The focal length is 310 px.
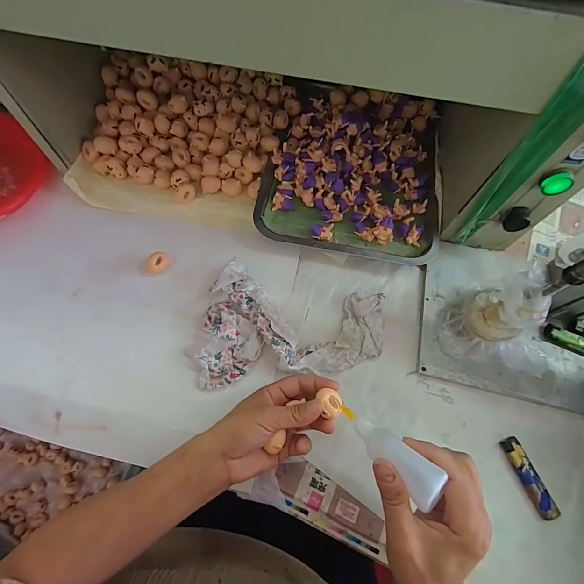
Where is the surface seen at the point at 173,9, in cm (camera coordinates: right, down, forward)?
(-17.6, -41.9, 46.4)

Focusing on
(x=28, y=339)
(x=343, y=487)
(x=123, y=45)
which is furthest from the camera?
(x=123, y=45)

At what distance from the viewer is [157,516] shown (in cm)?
28.8

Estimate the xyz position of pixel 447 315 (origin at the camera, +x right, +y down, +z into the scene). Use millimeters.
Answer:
(202, 31, 406)

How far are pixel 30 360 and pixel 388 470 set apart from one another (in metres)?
0.419

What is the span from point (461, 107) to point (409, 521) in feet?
1.895

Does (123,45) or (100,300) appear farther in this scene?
(123,45)

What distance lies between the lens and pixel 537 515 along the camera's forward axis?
0.334 m

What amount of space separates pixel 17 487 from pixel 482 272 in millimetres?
1091

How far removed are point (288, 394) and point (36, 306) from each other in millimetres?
345

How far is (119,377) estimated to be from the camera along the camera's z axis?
0.373m

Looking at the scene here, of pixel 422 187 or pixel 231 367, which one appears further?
pixel 422 187

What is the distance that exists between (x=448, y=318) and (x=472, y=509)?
0.228 meters

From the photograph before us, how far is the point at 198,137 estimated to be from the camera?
18.49 inches

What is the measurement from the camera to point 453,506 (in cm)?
23.1

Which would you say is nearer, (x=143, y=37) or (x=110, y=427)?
(x=110, y=427)

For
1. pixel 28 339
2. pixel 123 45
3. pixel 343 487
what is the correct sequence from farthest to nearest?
pixel 123 45 → pixel 28 339 → pixel 343 487

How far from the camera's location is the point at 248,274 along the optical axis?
1.384 ft

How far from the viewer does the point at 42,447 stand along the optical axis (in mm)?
779

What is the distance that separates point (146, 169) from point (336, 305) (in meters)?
0.338

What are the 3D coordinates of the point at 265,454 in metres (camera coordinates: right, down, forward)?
(-0.026, 0.162, 0.312)

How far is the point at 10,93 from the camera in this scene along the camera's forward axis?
0.355 m

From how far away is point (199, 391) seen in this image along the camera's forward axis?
1.220 ft
